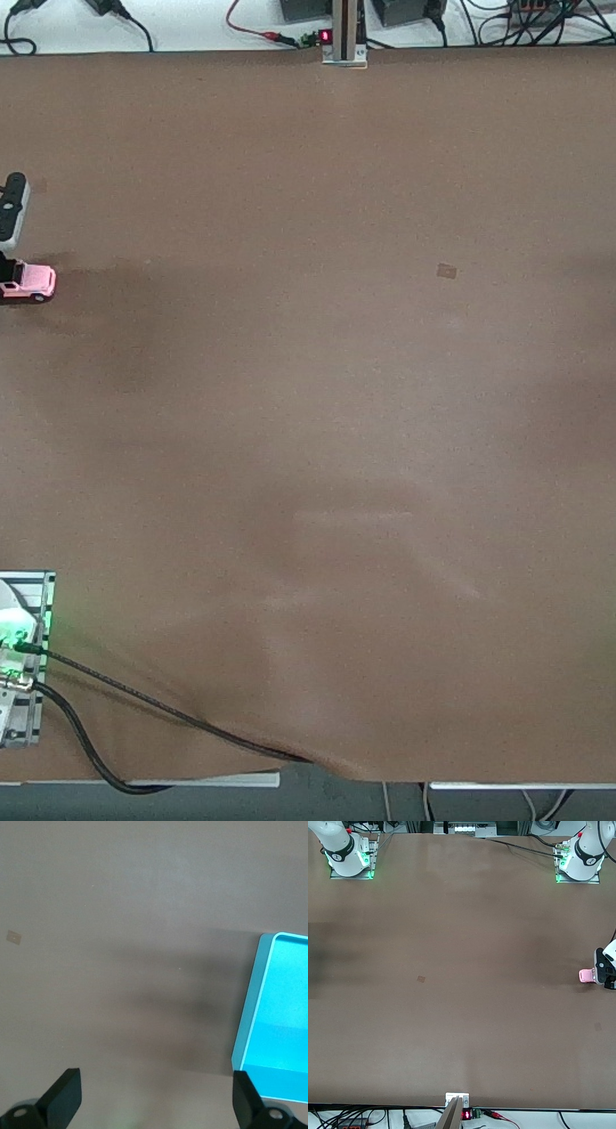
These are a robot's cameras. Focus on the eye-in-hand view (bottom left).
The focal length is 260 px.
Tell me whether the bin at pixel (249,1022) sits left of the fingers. No
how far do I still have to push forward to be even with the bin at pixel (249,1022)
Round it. Around 0.32 m
